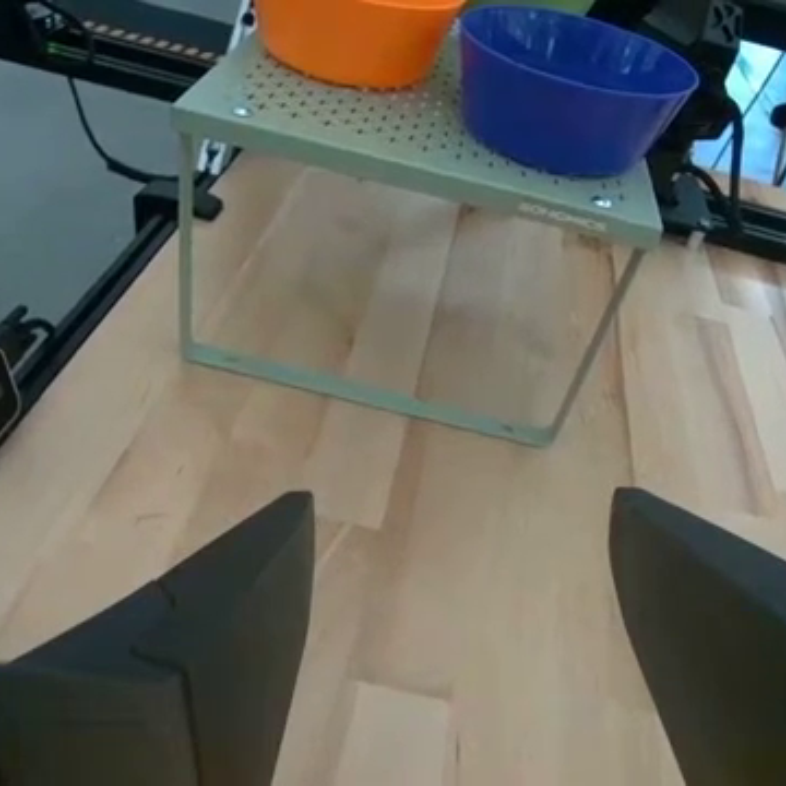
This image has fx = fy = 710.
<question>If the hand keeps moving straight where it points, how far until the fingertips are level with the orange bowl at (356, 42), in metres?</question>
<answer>About 0.293 m</answer>
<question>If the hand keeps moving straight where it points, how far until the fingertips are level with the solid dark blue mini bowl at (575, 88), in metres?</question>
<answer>About 0.233 m</answer>
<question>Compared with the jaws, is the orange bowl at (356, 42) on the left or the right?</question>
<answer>Left</answer>
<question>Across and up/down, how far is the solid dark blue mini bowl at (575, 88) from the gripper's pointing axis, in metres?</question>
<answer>Right by 0.063 m, up by 0.074 m</answer>
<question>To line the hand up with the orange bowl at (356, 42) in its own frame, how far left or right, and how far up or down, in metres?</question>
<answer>Left by 0.033 m, up by 0.099 m</answer>
